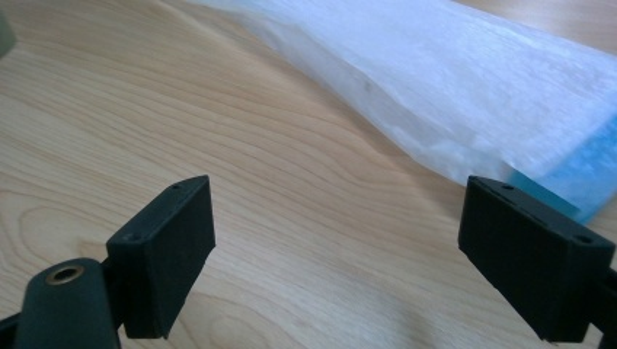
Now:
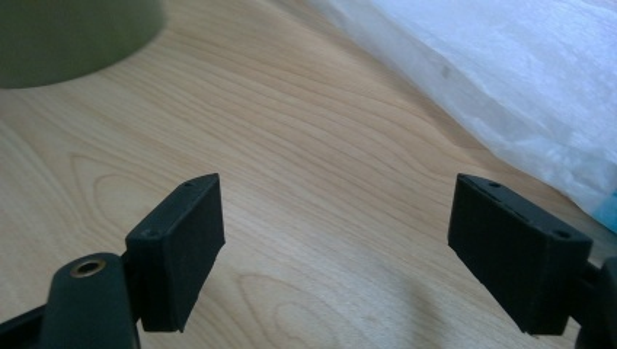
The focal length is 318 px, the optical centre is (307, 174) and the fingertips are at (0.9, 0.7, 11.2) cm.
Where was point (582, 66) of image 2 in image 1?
[487, 77]
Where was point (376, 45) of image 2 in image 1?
[308, 65]
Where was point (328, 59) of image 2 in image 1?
[264, 80]
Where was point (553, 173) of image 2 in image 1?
[459, 172]
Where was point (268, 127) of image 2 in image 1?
[205, 148]
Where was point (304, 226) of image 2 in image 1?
[239, 241]
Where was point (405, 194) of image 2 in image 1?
[335, 202]
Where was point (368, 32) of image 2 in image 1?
[301, 53]
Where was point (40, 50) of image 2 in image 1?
out of view
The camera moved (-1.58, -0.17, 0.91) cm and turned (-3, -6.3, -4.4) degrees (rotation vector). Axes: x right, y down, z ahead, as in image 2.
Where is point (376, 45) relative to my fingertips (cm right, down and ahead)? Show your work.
Match in image 1: (308, 65)
Lens distortion: small
With the camera's turn undone = (308, 65) rotated by (3, 6.3, 4.4) degrees = (353, 47)
Parallax in x = 353 − 376 = -23 px
Pixels from centre = 353 − 307 = 46 px
Depth = (focal length × move right − pixels from centre × move ahead) ÷ parallax = (318 × (-1.58) − 46 × 0.91) ÷ (-23) = (-502.44 − 41.86) ÷ (-23) = -544.3 ÷ (-23) = 23.7 cm
Right of the camera = (x − centre x) × depth ÷ focal length = (376 − 307) × 23.7 ÷ 318 = 5.1 cm
Down from the camera = (y − centre y) × depth ÷ focal length = (45 − 174) × 23.7 ÷ 318 = -9.6 cm
From the fingertips = (right, down, depth) − fingertips = (5.1, -9.6, 23.7) − (0.9, 0.7, 11.2) = (4.2, -10.3, 12.5) cm
Between the fingers? no
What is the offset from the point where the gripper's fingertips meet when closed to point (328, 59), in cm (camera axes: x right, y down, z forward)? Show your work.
Match in image 1: (264, 80)
Lens distortion: small
With the camera's turn undone = (264, 80) rotated by (3, 6.3, 4.4) degrees = (307, 61)
Parallax in x = 307 − 328 = -21 px
Pixels from centre = 307 − 307 = 0 px
Depth = (focal length × move right − pixels from centre × move ahead) ÷ parallax = (318 × (-1.58) − 0 × 0.91) ÷ (-21) = (-502.44 − 0) ÷ (-21) = -502.44 ÷ (-21) = 23.9 cm
Right of the camera = (x − centre x) × depth ÷ focal length = (328 − 307) × 23.9 ÷ 318 = 1.6 cm
Down from the camera = (y − centre y) × depth ÷ focal length = (59 − 174) × 23.9 ÷ 318 = -8.6 cm
From the fingertips = (right, down, depth) − fingertips = (1.6, -8.6, 23.9) − (0.9, 0.7, 11.2) = (0.7, -9.3, 12.7) cm
Between the fingers? no
